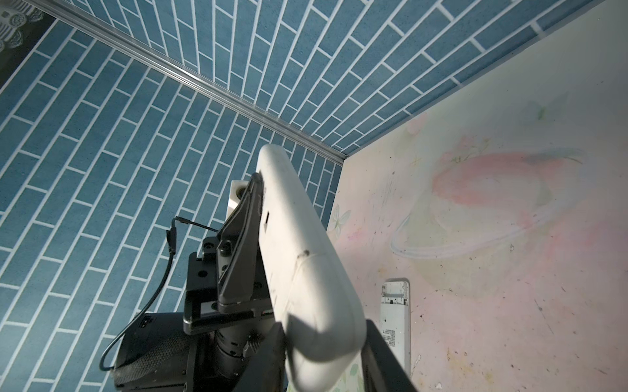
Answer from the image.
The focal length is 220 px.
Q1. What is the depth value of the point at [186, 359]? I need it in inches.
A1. 7.7 in

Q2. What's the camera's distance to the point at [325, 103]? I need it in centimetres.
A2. 60.7 cm

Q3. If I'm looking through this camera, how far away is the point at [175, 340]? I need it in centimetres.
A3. 19.7 cm

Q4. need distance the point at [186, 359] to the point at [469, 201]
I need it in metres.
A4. 0.387 m

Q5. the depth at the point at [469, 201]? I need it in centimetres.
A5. 32.6 cm

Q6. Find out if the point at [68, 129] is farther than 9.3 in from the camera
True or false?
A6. True

